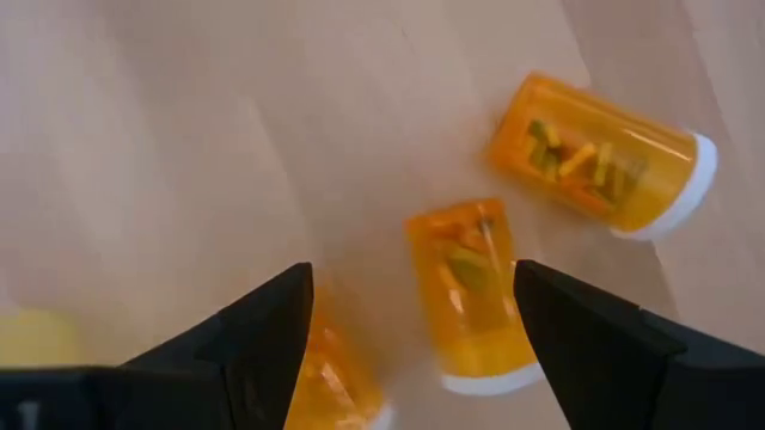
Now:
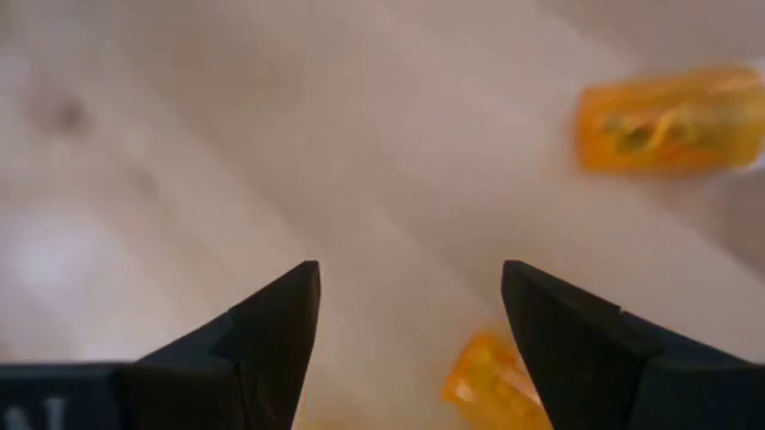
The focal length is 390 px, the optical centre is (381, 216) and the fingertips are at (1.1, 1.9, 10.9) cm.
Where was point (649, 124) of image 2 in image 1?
[570, 149]
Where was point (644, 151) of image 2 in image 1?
[553, 172]
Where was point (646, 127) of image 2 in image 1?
[566, 149]
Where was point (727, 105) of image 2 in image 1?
[641, 164]
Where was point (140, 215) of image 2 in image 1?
out of view
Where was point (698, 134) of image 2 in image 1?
[605, 178]
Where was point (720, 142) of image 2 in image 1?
[617, 197]
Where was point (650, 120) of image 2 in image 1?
[574, 144]
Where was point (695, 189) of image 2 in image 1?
[572, 231]
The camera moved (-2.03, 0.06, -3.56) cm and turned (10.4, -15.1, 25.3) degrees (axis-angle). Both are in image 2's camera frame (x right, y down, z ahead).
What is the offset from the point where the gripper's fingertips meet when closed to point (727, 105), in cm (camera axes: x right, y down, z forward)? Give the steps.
Same point in image 1: (641, 164)
Lens distortion: small
Corrected for the turn = (641, 164) rotated by (-10.4, 15.1, -25.3) degrees = (761, 77)
Disparity in x = 761 − 727 = 34 px
Pixels from centre = 761 − 381 = 380 px
Depth = (focal length × move right − pixels from centre × move ahead) ÷ disparity = (390 × (-2.03) − 380 × (-3.56)) ÷ 34 = (-791.7 − (-1352.8)) ÷ 34 = 561.1 ÷ 34 = 16.5 cm
Right of the camera ≈ 14.8 cm
Down from the camera ≈ -4.7 cm
Offset = (right, down, depth) − fingertips = (14.8, -4.7, 16.5) − (1.1, 1.9, 10.9) = (13.7, -6.6, 5.6) cm
Is that point where the fingertips would close? no
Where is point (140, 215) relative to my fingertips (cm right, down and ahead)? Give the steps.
Same point in image 1: out of view, so can't triangulate
Depth by eye ≈ 27.2 cm
Right of the camera ≈ -17.0 cm
Down from the camera ≈ 0.0 cm
Offset = (right, down, depth) − fingertips = (-17.0, 0.0, 27.2) − (1.1, 1.9, 10.9) = (-18.1, -1.9, 16.3) cm
Is that point where the fingertips would close? no
